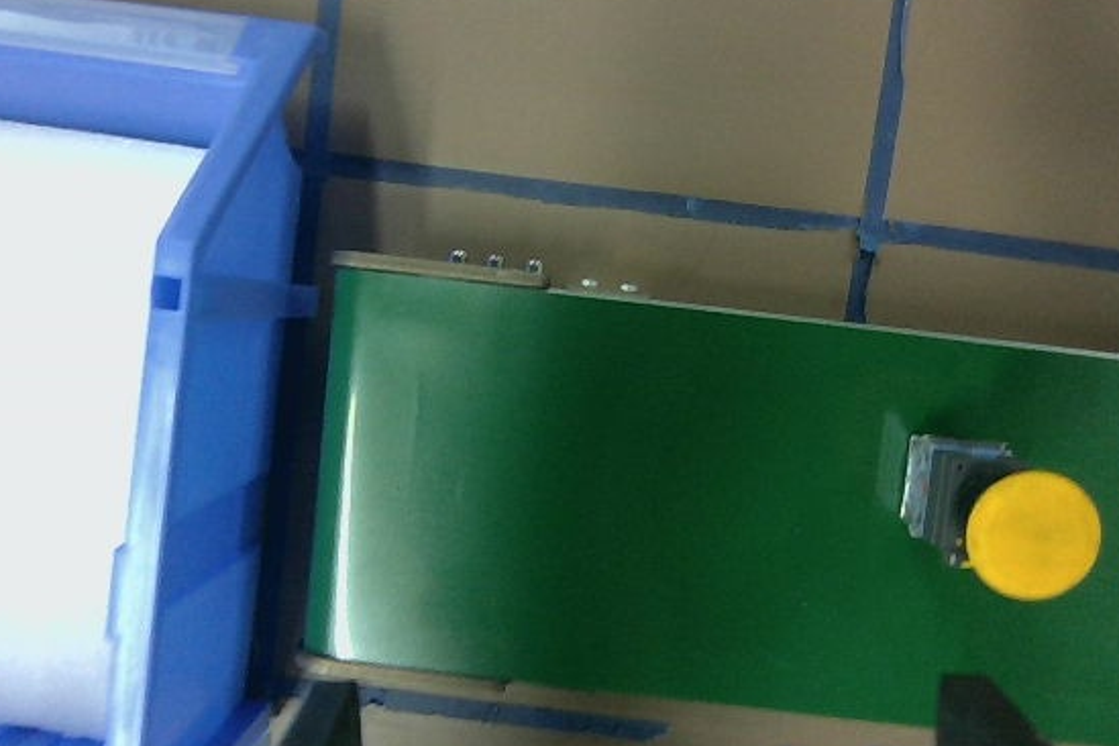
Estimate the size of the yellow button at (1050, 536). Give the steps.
Real size: about 4.0 cm
Endpoints: (967, 536), (1099, 536)
Size in pixels = 1099 - 967 = 132 px
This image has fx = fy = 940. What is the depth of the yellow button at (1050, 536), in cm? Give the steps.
Depth = focal length * real size / size in pixels = 940 * 4.0 / 132 = 28.5 cm
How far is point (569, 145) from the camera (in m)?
0.412
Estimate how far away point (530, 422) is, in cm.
34.6
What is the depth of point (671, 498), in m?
0.346
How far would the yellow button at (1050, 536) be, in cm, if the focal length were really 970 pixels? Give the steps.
Depth = focal length * real size / size in pixels = 970 * 4.0 / 132 = 29.4 cm
